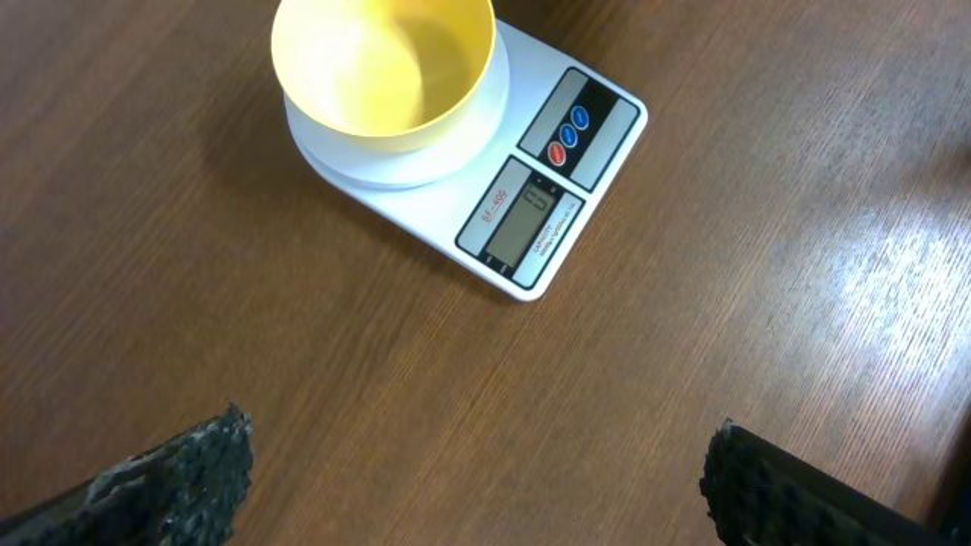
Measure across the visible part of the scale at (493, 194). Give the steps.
Physical size ≈ 15.1 cm
Edge pixels: (397, 224), (517, 30)
Size in the image = √((517 - 397)² + (224 - 30)²) = 228 px
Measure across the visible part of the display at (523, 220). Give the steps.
Physical size ≈ 5.1 cm
Edge pixels: (499, 260), (542, 190)
Size in the image = √((542 - 499)² + (260 - 190)²) = 82 px
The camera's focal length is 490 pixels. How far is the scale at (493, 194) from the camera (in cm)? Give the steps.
Distance = focal length · physical size / size in the image = 490 · 15.1 / 228 = 32.5 cm
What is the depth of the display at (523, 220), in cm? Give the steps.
Distance = focal length · physical size / size in the image = 490 · 5.1 / 82 = 30.5 cm
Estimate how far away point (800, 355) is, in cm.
29.7
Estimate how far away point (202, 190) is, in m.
0.337
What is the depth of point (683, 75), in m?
0.338
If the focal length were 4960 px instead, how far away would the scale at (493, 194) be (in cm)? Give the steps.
Distance = focal length · physical size / size in the image = 4960 · 15.1 / 228 = 328.5 cm
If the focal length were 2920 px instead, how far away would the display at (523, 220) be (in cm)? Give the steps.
Distance = focal length · physical size / size in the image = 2920 · 5.1 / 82 = 181.6 cm
